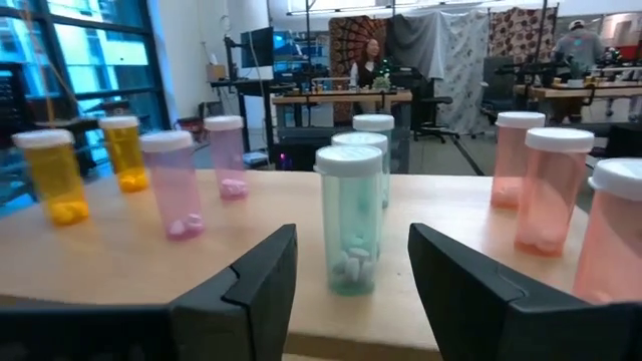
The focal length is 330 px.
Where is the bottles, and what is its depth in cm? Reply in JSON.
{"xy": [351, 227], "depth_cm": 13.1}
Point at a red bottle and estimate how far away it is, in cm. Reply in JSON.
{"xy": [616, 237], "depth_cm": 10.2}
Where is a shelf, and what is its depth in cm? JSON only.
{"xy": [131, 262], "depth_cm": 17.4}
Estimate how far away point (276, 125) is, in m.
3.532
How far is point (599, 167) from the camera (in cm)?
10.2
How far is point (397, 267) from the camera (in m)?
0.162
